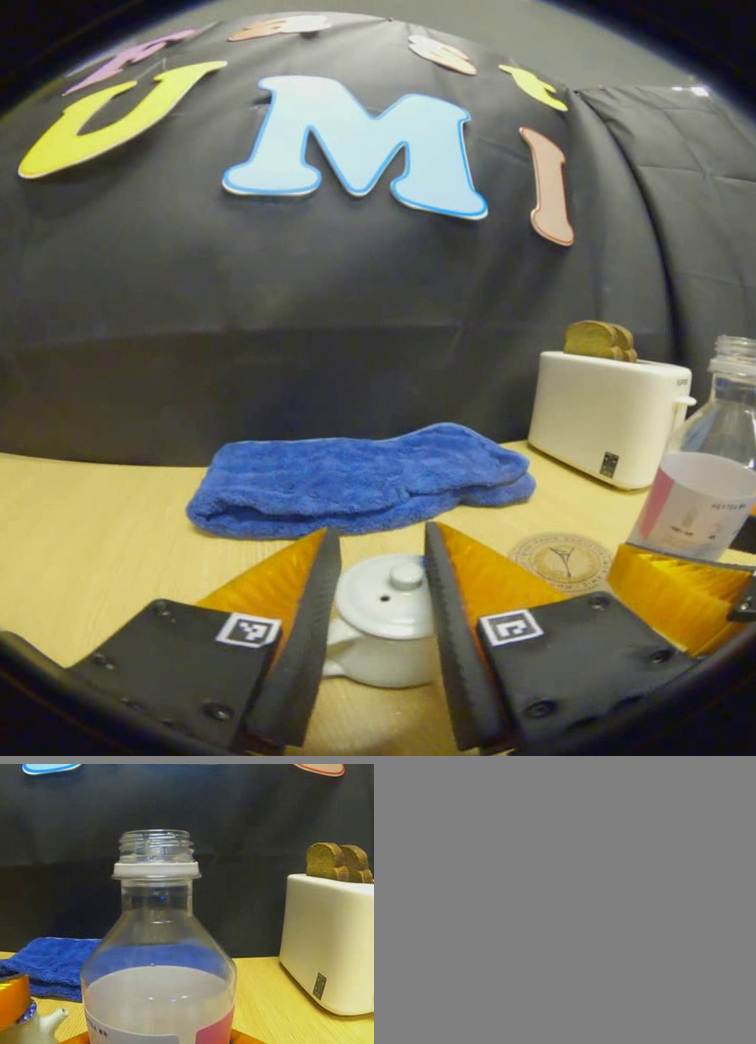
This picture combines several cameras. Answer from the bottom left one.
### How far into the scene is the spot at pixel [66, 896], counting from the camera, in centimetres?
42.8 cm, roughly.

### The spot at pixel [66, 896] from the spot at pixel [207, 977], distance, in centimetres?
About 39.5 cm, straight-line.

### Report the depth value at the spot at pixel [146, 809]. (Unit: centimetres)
41.6 cm or so.

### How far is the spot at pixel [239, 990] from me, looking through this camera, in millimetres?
Maybe 356 mm.

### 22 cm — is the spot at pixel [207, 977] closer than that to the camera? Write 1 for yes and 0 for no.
1

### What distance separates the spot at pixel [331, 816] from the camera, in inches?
Around 18.2 in.

